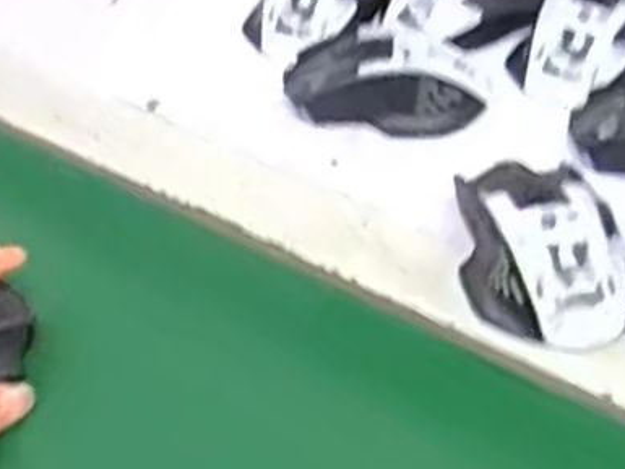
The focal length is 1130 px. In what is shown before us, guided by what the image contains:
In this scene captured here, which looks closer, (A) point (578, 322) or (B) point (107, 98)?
(A) point (578, 322)

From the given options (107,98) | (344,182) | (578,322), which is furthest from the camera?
(107,98)

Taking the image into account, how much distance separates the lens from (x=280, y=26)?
26.75 inches

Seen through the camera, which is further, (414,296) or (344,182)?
(344,182)

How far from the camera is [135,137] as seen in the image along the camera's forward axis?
630 mm

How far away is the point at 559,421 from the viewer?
709 mm

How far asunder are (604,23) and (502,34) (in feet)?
0.219

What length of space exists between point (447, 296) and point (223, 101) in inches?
8.04

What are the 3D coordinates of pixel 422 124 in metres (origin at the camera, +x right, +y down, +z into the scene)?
(0.060, -0.060, 0.613)

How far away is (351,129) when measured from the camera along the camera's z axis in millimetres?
621

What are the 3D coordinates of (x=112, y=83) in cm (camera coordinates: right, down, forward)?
(-11.8, -8.9, 66.9)

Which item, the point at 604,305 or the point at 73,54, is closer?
the point at 604,305

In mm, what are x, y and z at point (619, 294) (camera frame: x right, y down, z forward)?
(134, 26, 491)

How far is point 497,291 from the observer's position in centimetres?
50.5

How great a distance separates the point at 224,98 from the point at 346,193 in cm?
11.5

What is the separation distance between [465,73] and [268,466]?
0.279 m

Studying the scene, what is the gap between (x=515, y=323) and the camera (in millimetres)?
497

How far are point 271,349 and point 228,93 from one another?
0.569 feet

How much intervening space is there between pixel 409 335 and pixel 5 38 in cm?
31.7

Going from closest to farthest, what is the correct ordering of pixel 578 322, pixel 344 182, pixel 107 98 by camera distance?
pixel 578 322
pixel 344 182
pixel 107 98

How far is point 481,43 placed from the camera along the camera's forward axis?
66.9cm

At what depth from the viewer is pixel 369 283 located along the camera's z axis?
1.737 ft

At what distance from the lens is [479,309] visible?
510mm
